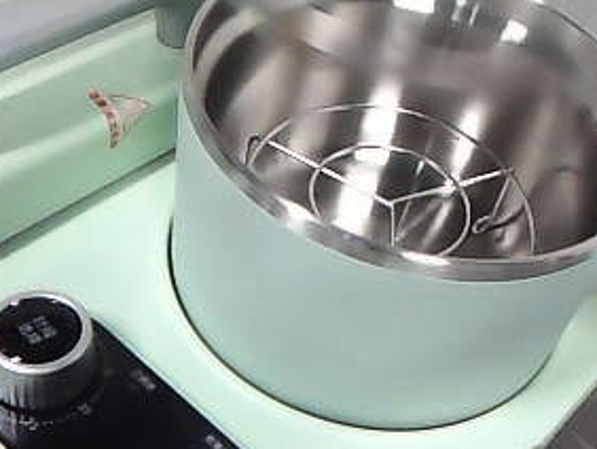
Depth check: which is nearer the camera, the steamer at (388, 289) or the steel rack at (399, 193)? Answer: steamer
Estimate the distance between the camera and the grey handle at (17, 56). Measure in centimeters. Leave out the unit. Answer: 32
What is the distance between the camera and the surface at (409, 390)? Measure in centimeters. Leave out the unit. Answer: 30
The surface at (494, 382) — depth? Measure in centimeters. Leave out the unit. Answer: 31
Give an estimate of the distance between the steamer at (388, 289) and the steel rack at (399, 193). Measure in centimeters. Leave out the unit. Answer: 10
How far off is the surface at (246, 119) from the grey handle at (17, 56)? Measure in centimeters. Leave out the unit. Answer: 8
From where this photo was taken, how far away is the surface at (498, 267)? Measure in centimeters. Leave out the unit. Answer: 26
